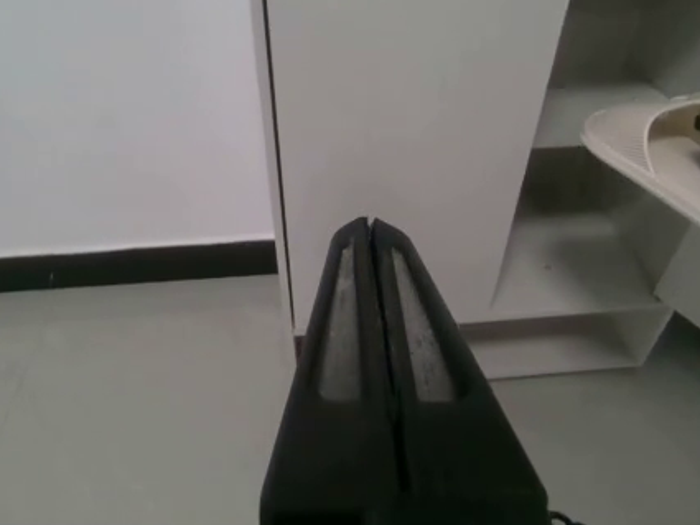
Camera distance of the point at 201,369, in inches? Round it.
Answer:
Approximately 26 in.
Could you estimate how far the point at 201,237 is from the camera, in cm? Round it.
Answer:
Approximately 72 cm.
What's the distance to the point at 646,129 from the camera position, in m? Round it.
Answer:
Approximately 0.37 m.
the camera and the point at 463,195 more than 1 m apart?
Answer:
No.
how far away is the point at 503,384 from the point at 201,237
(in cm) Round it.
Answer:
Approximately 43 cm.
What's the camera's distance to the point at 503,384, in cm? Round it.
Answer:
Approximately 67 cm.
